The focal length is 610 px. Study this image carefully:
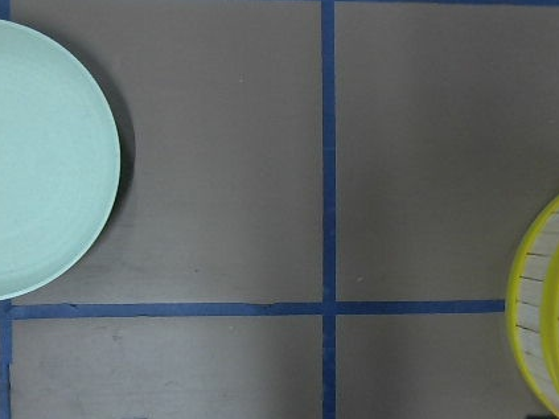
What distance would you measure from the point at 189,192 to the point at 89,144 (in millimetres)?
81

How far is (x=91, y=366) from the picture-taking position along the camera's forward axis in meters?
0.458

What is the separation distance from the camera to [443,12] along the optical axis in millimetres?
471

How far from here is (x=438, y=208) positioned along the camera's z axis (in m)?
0.471

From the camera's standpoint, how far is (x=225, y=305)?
0.463 meters

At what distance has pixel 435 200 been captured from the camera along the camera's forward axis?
18.56 inches

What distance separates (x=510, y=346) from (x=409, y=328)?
82 mm

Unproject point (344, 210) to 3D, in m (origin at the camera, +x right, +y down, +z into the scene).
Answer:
(0.050, 0.001, 0.468)

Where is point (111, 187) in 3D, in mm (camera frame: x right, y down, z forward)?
(-120, -16, 439)

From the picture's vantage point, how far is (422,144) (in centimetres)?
47.1

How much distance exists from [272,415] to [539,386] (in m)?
0.198

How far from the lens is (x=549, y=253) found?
1.400 ft

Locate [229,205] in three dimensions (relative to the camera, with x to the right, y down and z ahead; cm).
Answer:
(-3.8, -0.3, 46.4)

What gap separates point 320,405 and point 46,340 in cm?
21.1

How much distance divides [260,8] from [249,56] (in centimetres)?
3.7

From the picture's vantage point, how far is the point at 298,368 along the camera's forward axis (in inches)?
18.34

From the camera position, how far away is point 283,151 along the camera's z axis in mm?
466

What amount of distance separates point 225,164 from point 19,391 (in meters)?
0.228
